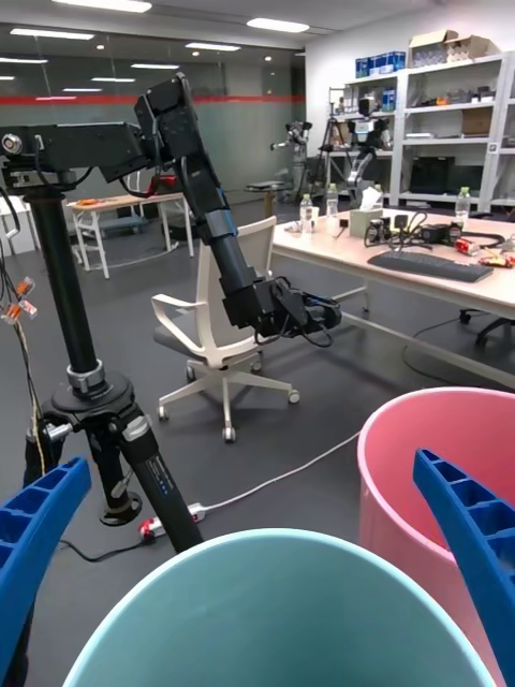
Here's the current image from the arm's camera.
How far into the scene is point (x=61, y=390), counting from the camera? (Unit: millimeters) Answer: 543 millimeters
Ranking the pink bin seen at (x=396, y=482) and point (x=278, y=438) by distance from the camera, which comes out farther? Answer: Point (x=278, y=438)
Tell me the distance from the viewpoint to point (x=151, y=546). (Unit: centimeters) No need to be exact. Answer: 145 centimeters
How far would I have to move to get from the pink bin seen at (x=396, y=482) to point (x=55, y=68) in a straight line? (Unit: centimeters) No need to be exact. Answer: 721 centimeters
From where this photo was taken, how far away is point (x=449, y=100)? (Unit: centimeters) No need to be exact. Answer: 589 centimeters
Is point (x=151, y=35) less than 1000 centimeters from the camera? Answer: Yes
